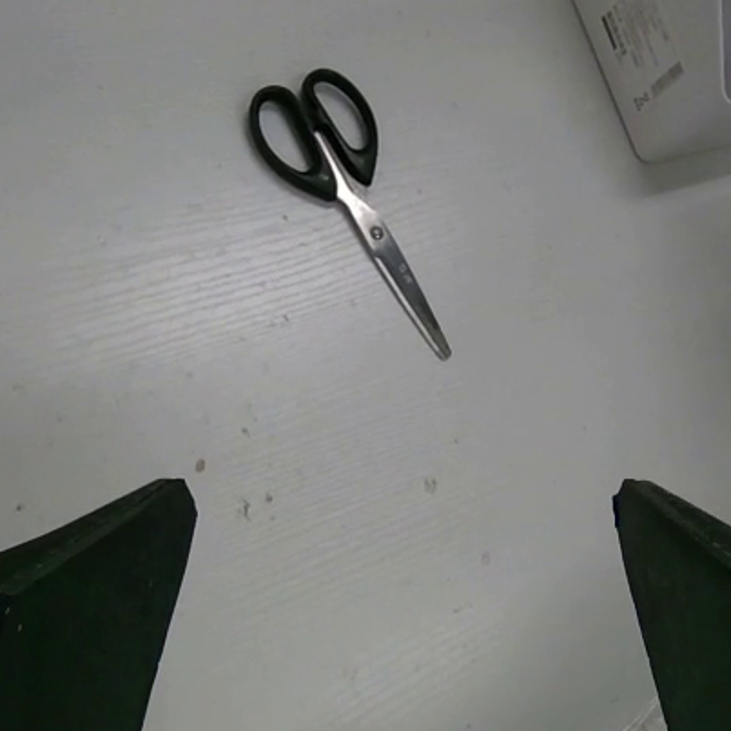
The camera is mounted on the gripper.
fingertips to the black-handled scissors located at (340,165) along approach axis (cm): 23.8
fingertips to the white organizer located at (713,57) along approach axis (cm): 29.8
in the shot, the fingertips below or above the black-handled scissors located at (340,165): below
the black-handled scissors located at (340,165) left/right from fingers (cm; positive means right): -3.9
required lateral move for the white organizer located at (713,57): right
